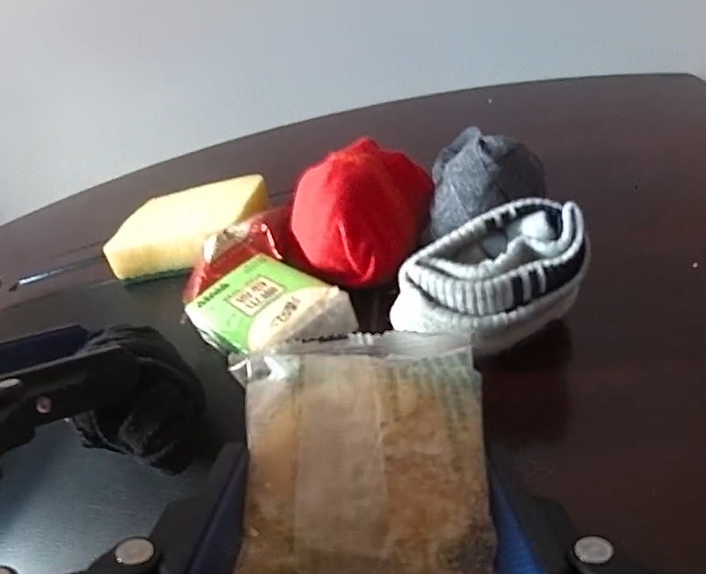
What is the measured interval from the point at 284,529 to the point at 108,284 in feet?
0.958

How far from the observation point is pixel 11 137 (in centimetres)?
52.5

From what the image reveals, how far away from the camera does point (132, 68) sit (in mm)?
478

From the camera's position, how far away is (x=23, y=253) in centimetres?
46.1

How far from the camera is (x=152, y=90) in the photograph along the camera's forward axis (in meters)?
0.494

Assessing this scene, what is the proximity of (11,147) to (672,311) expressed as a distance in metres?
0.710

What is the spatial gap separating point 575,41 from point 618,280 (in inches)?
13.74

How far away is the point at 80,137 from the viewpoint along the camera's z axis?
0.530 metres

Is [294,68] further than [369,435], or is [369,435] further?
[294,68]

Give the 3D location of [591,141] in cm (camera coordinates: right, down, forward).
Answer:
(16.7, -10.5, 31.7)

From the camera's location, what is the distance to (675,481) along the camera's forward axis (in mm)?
123

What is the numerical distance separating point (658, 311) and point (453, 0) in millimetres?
374

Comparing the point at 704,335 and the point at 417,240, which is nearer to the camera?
the point at 704,335

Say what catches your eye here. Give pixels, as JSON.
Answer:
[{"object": "clear-wrapped snack pack", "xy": [366, 473]}]

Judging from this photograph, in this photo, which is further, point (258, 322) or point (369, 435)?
point (258, 322)

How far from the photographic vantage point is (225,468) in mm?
94

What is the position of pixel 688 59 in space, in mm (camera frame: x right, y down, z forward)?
(354, -250, 410)

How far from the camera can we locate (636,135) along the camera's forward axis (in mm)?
311
